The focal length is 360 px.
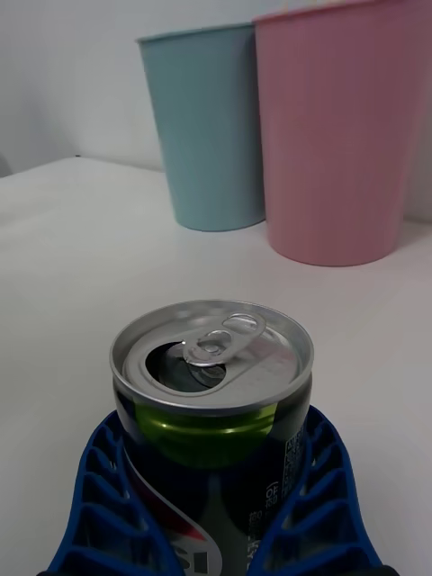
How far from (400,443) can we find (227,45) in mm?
380

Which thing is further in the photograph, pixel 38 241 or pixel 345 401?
pixel 38 241

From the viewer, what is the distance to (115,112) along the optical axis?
2.405 ft

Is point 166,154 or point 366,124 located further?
point 166,154

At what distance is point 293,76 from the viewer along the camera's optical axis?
28.7cm

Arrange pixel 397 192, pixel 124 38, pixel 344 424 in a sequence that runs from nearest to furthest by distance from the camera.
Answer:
pixel 344 424 → pixel 397 192 → pixel 124 38

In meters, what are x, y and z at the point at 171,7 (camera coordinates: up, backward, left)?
(0.422, -0.521, 0.061)

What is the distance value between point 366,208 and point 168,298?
20.8 cm

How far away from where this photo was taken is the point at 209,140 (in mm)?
406

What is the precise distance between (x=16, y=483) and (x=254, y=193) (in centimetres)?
38.0

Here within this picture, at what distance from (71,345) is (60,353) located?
0.012 meters

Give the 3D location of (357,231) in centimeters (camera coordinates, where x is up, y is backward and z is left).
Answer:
(5.8, -34.4, -14.2)

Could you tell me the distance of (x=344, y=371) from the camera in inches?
10.01

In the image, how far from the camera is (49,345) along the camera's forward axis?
315mm

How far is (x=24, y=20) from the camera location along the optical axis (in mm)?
794

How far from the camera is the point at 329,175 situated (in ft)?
1.044

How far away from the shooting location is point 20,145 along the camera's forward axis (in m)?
1.151
